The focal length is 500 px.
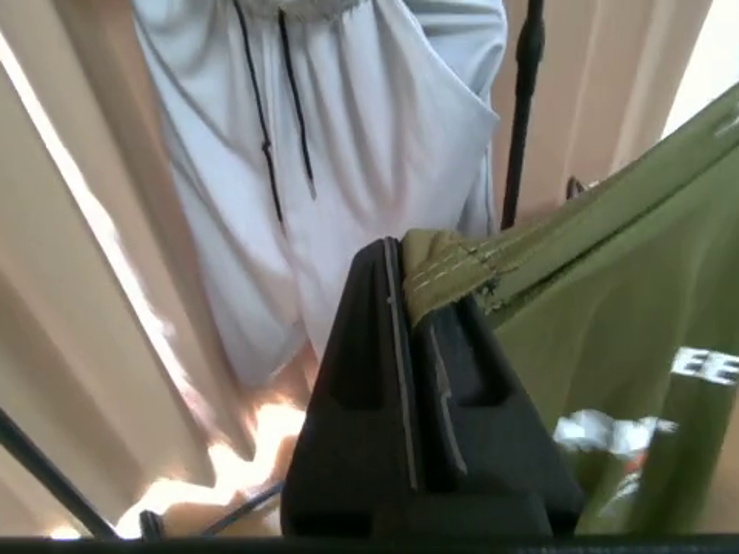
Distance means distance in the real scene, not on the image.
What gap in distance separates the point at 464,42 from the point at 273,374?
0.744m

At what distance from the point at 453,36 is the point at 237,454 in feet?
3.048

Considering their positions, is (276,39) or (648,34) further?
(648,34)

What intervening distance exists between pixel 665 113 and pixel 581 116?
378 mm

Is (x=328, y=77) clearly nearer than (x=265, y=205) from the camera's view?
Yes

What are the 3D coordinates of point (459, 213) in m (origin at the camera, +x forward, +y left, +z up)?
(0.428, -0.077, 0.055)

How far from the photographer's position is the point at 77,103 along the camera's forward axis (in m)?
0.521

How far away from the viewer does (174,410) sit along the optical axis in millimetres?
879

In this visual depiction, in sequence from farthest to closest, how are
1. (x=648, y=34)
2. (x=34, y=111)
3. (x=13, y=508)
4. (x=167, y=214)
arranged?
1. (x=648, y=34)
2. (x=13, y=508)
3. (x=167, y=214)
4. (x=34, y=111)

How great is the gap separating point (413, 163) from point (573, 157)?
0.883m

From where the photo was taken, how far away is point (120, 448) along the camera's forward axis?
2.952ft

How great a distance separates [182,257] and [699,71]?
4.092 ft

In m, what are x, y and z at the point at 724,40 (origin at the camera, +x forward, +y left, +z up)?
(1.101, -0.781, 0.520)

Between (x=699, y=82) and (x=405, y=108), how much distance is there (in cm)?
118.1

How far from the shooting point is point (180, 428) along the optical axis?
0.912 metres

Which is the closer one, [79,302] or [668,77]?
[79,302]

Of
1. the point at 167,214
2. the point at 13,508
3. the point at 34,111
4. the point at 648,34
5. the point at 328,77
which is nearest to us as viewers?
the point at 328,77

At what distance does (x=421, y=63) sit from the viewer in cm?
34.6

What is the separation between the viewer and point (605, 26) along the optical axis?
0.975 meters

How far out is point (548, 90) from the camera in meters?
0.975

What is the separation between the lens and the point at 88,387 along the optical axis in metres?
0.790

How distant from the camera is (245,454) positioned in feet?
3.427

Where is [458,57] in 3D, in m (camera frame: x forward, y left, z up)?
(0.347, -0.061, 0.153)
